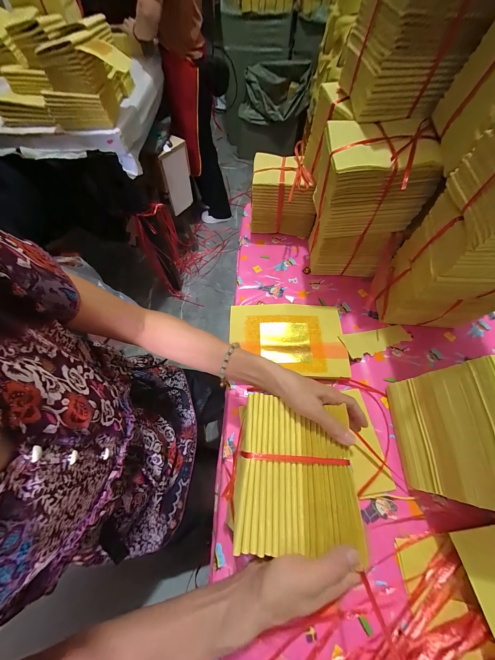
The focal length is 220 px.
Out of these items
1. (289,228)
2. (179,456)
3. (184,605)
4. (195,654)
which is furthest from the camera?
(289,228)

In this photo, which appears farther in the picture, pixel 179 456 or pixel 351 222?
pixel 179 456

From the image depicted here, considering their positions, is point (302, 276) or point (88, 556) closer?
point (88, 556)

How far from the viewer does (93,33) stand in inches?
25.73

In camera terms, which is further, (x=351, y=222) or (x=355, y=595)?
(x=351, y=222)

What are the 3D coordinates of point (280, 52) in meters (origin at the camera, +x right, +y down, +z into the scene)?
(0.221, -1.863, 1.494)

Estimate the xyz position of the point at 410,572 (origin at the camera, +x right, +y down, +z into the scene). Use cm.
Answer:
(22.7, 33.8, 31.1)

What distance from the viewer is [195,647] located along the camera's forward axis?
0.660 feet

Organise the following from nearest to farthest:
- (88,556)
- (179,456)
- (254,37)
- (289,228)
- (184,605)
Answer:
(184,605) < (88,556) < (179,456) < (289,228) < (254,37)

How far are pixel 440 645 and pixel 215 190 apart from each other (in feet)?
6.682

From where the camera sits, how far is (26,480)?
19.1 cm

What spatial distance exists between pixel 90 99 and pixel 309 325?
0.935 m

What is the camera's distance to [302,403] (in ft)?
0.919

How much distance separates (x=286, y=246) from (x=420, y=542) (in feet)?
2.008

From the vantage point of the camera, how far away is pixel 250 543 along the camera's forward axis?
23.0cm

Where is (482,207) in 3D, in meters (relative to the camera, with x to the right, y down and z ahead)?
(0.274, -0.143, 0.259)

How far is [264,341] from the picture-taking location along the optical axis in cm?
44.1

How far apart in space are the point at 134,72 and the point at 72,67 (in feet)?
1.078

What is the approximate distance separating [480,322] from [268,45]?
2.027 m

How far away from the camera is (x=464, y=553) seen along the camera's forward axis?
0.305 meters

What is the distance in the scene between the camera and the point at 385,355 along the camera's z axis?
0.457m

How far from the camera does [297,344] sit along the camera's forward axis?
445mm

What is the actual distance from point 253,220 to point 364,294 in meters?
0.333
